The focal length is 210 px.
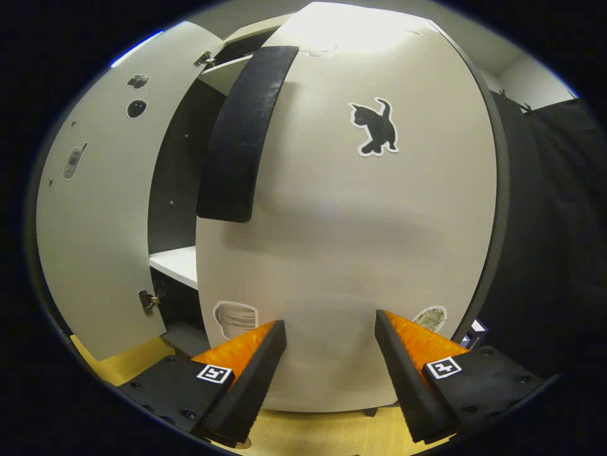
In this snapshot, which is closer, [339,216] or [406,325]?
[406,325]

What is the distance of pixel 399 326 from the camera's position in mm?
112

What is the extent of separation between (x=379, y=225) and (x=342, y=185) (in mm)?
45

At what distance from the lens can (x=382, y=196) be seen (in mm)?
146

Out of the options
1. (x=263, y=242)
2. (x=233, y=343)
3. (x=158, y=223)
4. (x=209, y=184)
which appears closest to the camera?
(x=233, y=343)

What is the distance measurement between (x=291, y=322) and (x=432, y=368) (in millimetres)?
133

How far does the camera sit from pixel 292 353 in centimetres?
17.0

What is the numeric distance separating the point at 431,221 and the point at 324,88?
16.0 centimetres

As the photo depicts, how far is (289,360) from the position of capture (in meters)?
0.172

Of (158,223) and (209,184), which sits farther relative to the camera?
(158,223)

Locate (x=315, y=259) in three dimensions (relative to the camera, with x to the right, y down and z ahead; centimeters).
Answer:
(0.9, 2.8, 15.7)

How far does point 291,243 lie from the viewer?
0.157m

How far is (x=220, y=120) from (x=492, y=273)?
0.294m

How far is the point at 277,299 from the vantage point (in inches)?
6.46

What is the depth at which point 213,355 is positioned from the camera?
0.279 ft

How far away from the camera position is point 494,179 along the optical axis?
12.9 centimetres

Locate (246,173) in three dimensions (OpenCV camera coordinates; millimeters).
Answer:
(-38, -40, 127)

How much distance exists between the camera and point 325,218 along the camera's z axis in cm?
15.2

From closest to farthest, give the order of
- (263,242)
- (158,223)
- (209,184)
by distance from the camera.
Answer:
(209,184), (263,242), (158,223)

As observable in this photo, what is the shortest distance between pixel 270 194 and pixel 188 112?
389 millimetres

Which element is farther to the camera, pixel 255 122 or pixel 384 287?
pixel 384 287

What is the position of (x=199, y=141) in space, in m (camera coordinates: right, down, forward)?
(-0.250, -0.230, 0.395)

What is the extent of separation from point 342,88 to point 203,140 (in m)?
0.400
